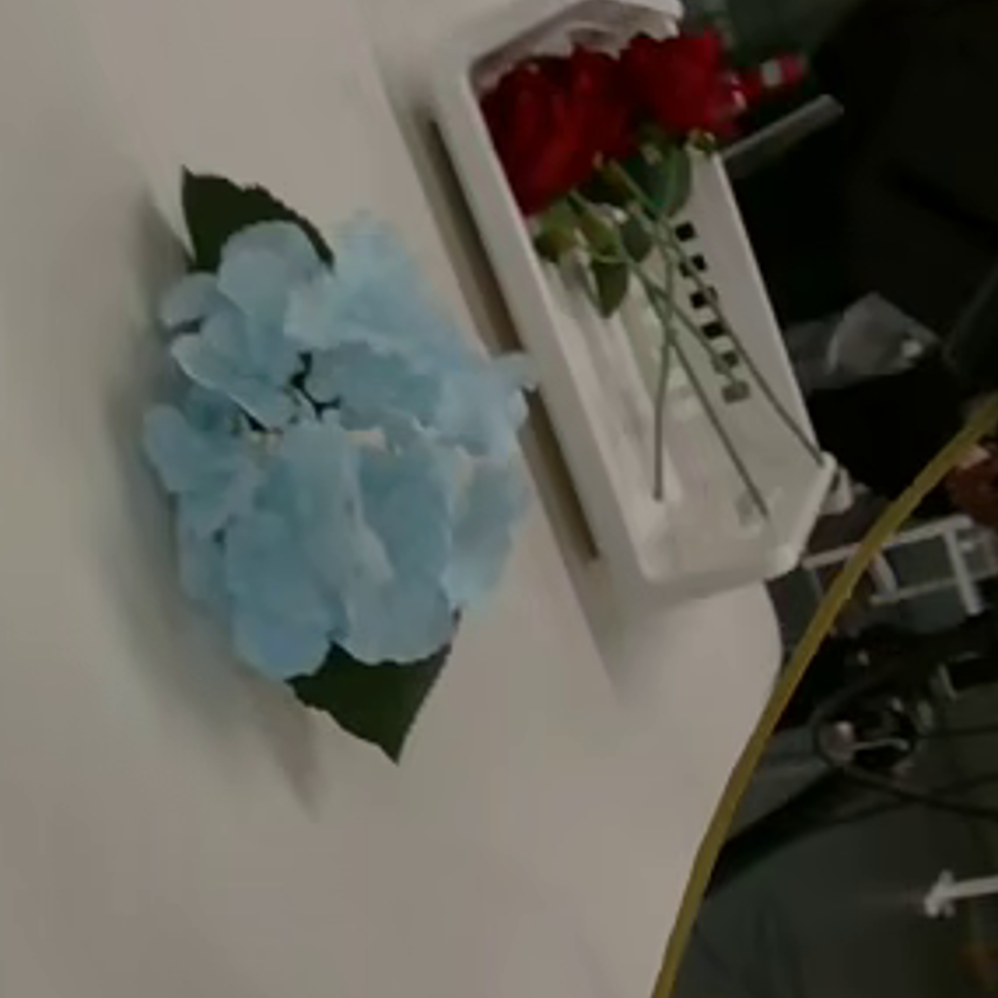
| grip width for the red rose seen at (691, 82) | 70 mm |
| the blue flower seen at (309, 453) camera range | 471 mm |
| the blue flower seen at (309, 453) width estimate | 137 mm |
